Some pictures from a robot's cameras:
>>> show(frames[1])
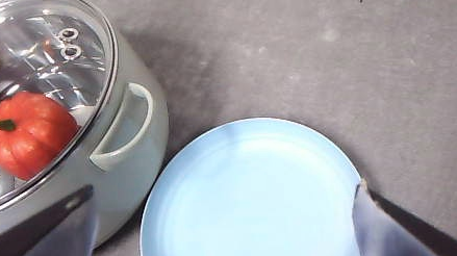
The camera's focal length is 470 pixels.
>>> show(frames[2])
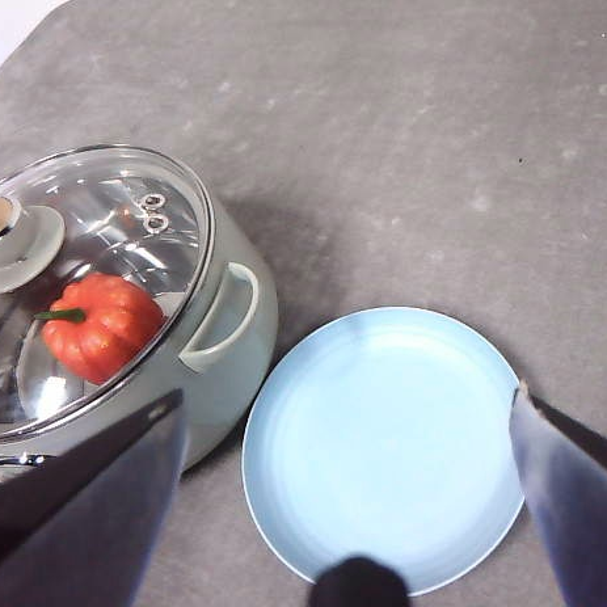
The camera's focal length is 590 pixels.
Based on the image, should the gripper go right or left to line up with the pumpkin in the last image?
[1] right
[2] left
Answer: 2
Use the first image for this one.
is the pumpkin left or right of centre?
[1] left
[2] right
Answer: 1
